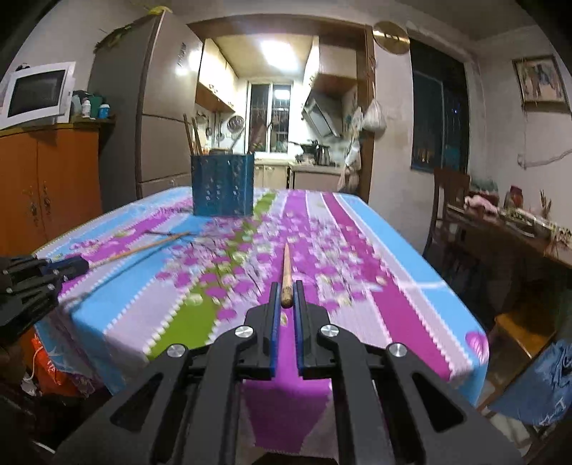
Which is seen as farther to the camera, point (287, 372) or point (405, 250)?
point (405, 250)

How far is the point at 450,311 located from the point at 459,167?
7.339 ft

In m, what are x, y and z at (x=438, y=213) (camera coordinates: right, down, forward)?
(1.342, -0.209, 1.611)

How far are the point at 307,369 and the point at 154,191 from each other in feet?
3.991

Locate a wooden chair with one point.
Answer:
(450, 200)

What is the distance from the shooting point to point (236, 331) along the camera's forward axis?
0.078 metres

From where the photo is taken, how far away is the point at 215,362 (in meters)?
0.061

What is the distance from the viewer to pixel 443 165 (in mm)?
1597

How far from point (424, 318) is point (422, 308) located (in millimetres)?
18

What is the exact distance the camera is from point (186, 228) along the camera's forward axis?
398 mm

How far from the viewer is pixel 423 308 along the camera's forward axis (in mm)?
202

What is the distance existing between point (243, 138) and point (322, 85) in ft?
6.473

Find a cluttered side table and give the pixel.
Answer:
[518,222]

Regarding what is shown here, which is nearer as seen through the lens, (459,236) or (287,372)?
(287,372)

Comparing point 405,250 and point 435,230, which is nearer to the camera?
point 405,250

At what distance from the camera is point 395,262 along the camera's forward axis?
30.7cm

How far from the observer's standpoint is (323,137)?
2.719m

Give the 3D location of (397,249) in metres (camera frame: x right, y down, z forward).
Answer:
(0.194, 0.023, 0.353)

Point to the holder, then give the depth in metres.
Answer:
[222,184], 0.445 metres

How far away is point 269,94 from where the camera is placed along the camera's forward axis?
3.225m
